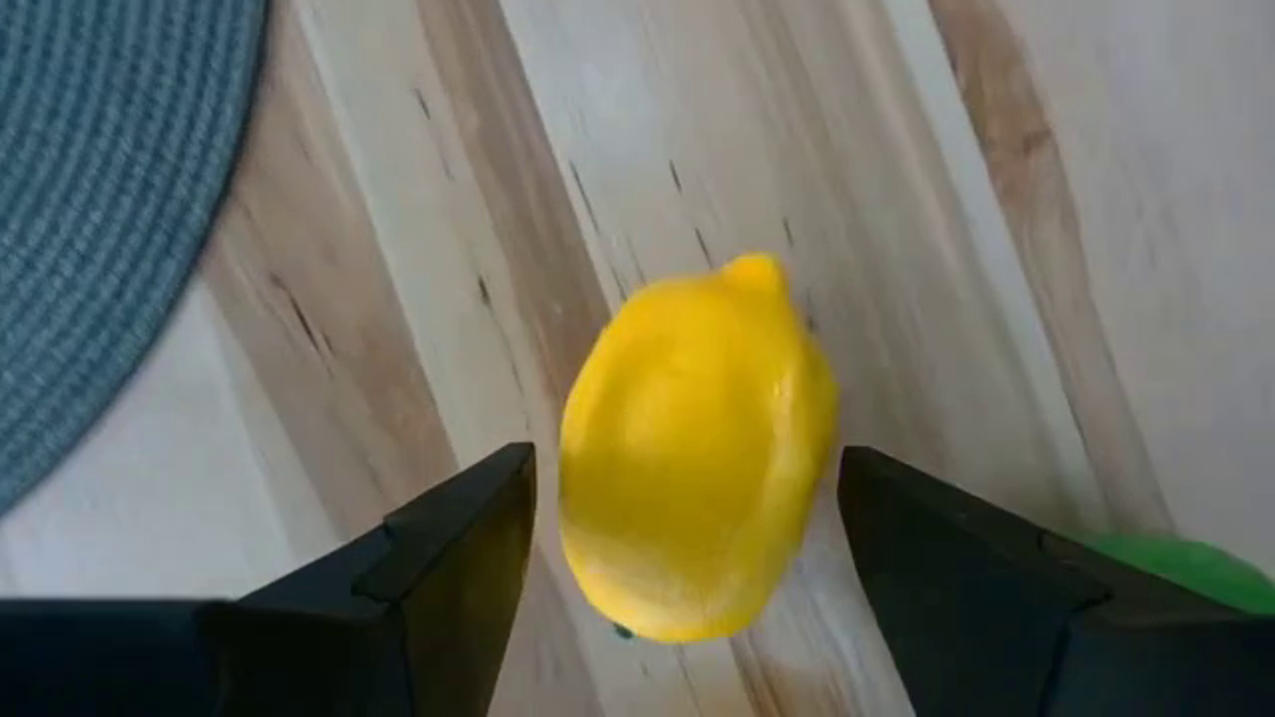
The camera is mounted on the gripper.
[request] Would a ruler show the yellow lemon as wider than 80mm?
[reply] no
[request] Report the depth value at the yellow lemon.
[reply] about 103mm
